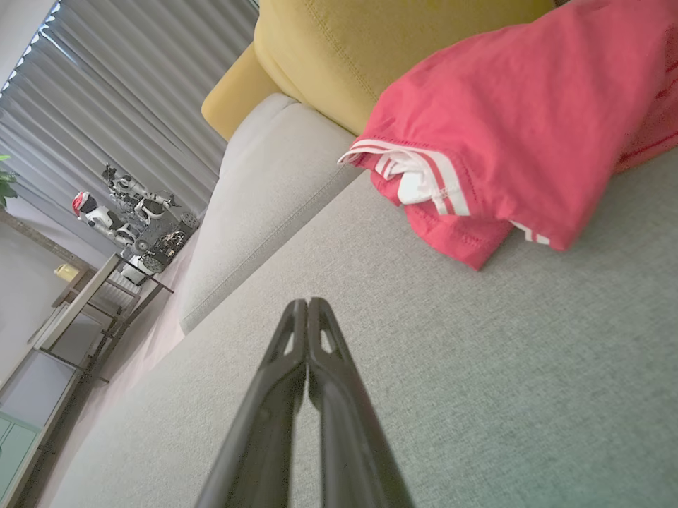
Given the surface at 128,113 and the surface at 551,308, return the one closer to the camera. the surface at 551,308
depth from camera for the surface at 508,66 approx. 8.8 inches
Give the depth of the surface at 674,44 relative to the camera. approx. 7.2 inches
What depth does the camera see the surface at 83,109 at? approx. 124.1 inches
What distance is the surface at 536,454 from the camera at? approx. 5.7 inches
